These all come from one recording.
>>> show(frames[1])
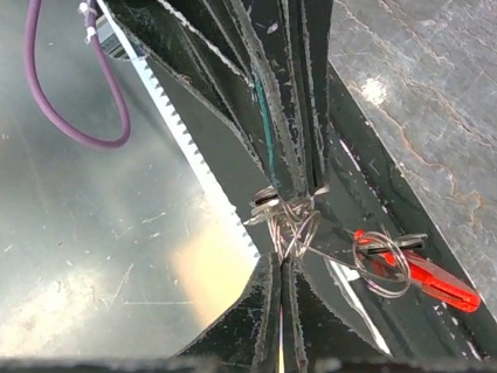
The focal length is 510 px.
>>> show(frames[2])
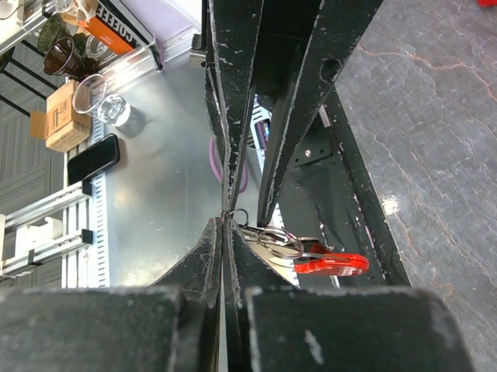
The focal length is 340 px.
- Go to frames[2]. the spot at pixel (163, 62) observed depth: 737 mm
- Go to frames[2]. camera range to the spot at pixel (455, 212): 442 mm
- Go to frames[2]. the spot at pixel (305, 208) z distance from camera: 514 mm
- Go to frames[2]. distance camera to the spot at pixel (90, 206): 690 mm
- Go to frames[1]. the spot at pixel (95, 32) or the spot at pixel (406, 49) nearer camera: the spot at pixel (406, 49)
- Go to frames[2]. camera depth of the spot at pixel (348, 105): 542 mm
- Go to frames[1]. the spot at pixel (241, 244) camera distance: 449 mm
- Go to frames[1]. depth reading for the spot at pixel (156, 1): 140 mm
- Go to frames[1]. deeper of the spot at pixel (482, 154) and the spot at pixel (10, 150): the spot at pixel (10, 150)
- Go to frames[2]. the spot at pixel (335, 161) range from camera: 521 mm
